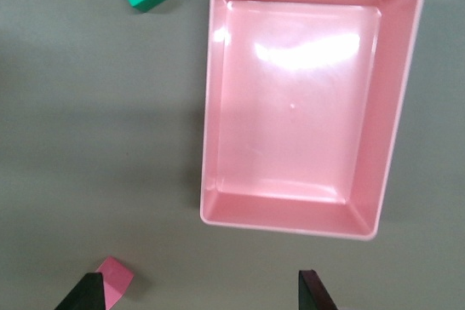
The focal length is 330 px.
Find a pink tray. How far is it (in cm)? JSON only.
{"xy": [309, 52], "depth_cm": 48.4}
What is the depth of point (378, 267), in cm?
56.2
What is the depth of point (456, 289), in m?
0.557
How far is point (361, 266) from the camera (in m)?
0.564
